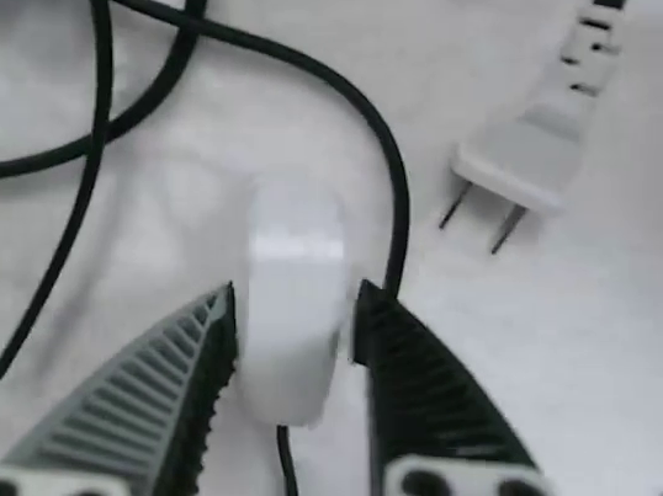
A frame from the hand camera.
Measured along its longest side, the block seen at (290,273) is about 2.2 in.
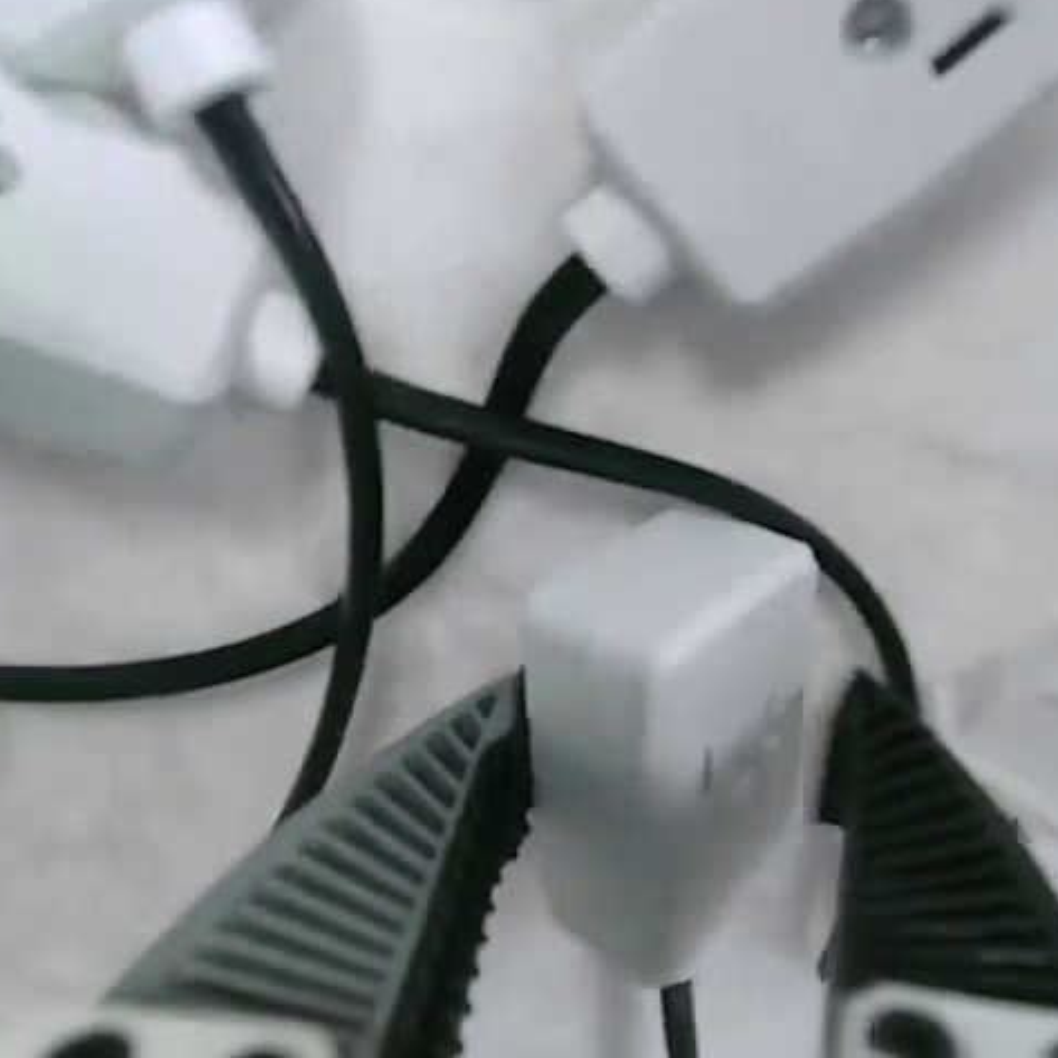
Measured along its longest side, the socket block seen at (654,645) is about 2.2 in.
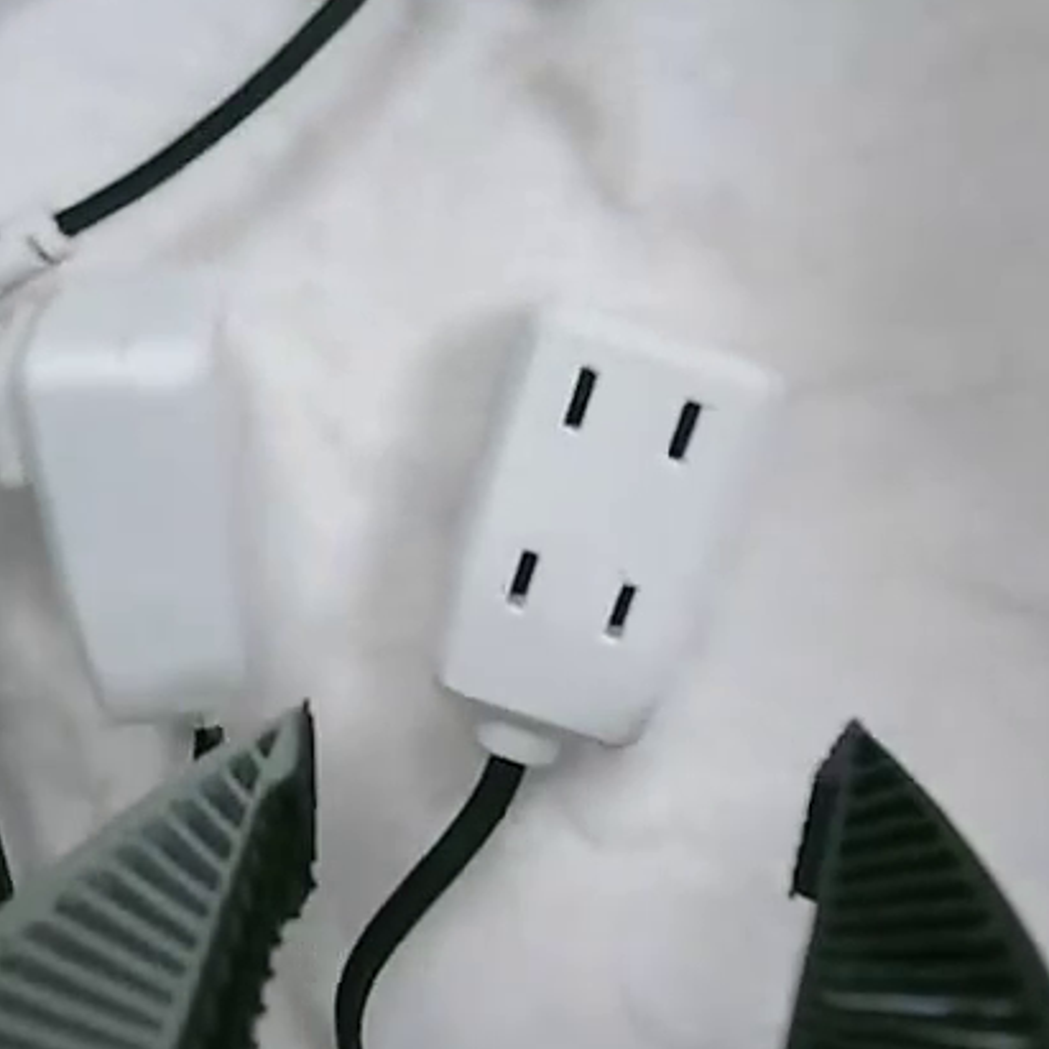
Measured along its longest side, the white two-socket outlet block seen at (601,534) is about 1.9 in.
